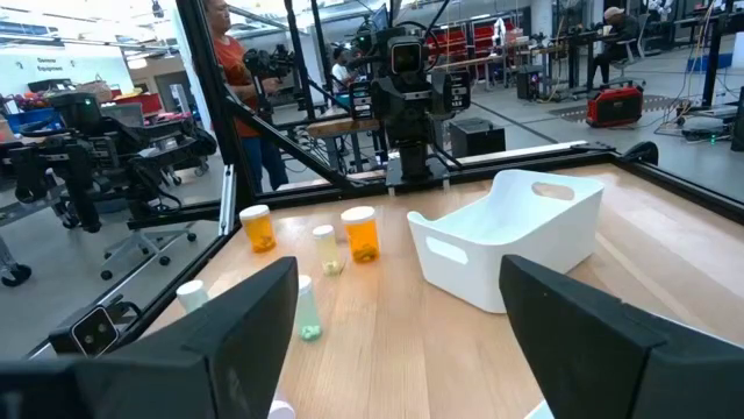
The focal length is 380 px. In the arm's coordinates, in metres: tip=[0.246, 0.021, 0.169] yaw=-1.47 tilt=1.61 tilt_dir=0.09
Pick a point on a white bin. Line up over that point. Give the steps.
White bin: pixel (523, 207)
Going straight down, the gripper lands: below the image
Gap right in the image ≈ 0.171 m
Gap up in the image ≈ 0.377 m
Image right, in the arm's axes = (cos(yaw), sin(yaw)) = (cos(-1.47), sin(-1.47)) = (0.101, -0.995)
Image up, in the arm's axes = (-sin(yaw), cos(yaw)) = (0.995, 0.101)
Move = gap right × image right + gap up × image up = 0.171 × (0.101, -0.995) + 0.377 × (0.995, 0.101) = (0.392, -0.132) m
New position = tip + move = (0.246, 0.021) + (0.392, -0.132) = (0.638, -0.111) m
Distance to move = √(0.392² + (-0.132)²) = 0.414 m
Lined up before moving (within 0.02 m)? 0.414 ≥ 0.02, so no
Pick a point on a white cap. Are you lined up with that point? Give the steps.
White cap: pixel (360, 214)
Going straight down, the gripper lands: below the image
Gap right in the image ≈ -0.044 m
Gap up in the image ≈ 0.380 m
Image right, in the arm's axes = (cos(yaw), sin(yaw)) = (cos(-1.47), sin(-1.47)) = (0.101, -0.995)
Image up, in the arm's axes = (-sin(yaw), cos(yaw)) = (0.995, 0.101)
Move = gap right × image right + gap up × image up = -0.044 × (0.101, -0.995) + 0.380 × (0.995, 0.101) = (0.374, 0.082) m
New position = tip + move = (0.246, 0.021) + (0.374, 0.082) = (0.620, 0.103) m
Distance to move = √(0.374² + 0.082²) = 0.383 m
Lined up (within 0.02 m)? 0.383 ≥ 0.02, so no
